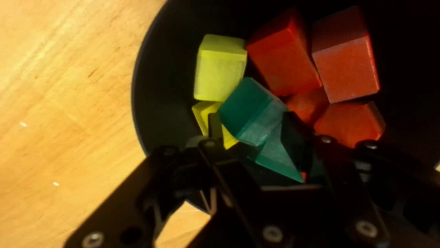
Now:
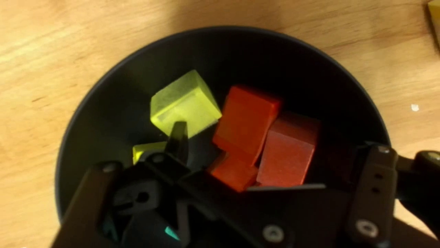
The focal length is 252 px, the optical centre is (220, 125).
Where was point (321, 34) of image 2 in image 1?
out of view
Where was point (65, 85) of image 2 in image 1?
[110, 51]
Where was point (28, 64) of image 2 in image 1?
[72, 41]
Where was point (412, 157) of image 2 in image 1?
out of view
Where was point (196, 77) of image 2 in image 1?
moved
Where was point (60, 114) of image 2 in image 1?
[115, 81]
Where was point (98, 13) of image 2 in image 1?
out of view
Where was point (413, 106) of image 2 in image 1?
out of view
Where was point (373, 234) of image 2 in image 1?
on the gripper
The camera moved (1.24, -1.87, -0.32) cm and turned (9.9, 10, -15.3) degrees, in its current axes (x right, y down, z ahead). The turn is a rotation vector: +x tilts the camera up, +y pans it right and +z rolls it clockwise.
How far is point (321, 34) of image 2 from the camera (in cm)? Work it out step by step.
Same point in image 1: out of view, so can't triangulate
Depth by eye ≈ 16.4 cm
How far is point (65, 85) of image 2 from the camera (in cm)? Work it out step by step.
Same point in image 1: (110, 51)
Lens distortion: small
Corrected for the turn = (110, 51) rotated by (-9.9, -10, 15.3) degrees = (80, 59)
Shift in y = 59 − 85 = -26 px
Pixels from centre = 59 − 125 = -66 px
Depth = (focal length × move down − pixels from centre × move ahead) / shift = (252 × (-1.87) − (-66) × (-0.32)) / (-26) = (-471.24 − 21.12) / (-26) = -492.36 / (-26) = 18.9 cm
